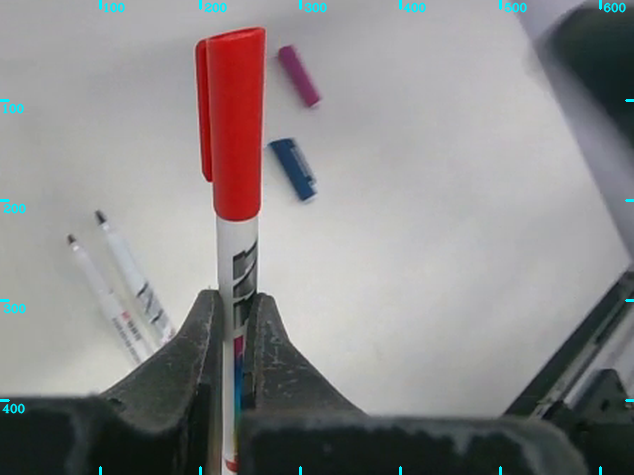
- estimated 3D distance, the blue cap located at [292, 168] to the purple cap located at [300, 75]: 7 centimeters
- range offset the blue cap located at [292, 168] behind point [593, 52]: 23 centimeters
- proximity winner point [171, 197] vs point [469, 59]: Point [171, 197]
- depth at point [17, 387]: 22 centimeters
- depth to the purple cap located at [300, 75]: 37 centimeters
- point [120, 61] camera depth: 29 centimeters
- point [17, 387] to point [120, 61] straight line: 18 centimeters
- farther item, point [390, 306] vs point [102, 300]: Point [390, 306]
